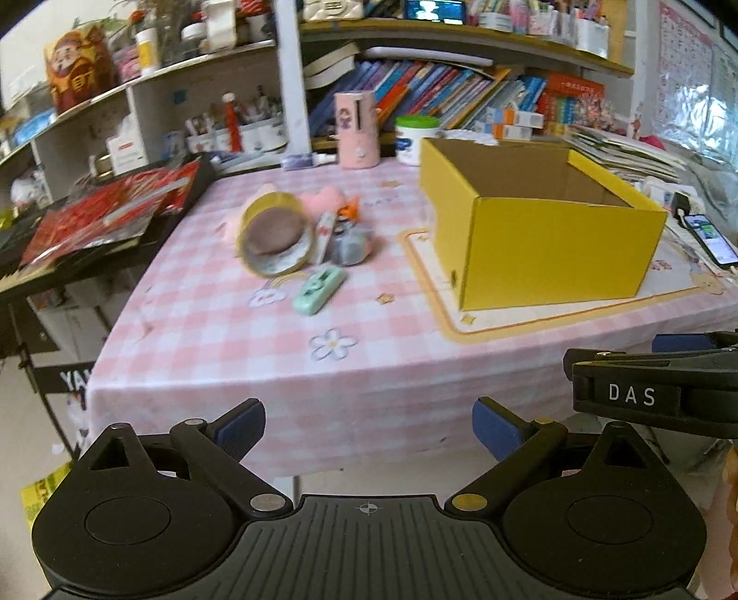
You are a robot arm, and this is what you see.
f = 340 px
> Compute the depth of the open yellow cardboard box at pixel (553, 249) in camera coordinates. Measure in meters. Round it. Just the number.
0.28
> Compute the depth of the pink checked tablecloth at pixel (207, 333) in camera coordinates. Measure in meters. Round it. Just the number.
0.32
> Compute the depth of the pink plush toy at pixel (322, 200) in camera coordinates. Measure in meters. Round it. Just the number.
0.43
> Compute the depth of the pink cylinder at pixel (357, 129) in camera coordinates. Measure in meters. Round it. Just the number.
0.61
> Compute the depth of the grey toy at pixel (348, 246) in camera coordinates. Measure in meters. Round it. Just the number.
0.37
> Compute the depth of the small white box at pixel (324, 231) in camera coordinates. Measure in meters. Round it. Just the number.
0.37
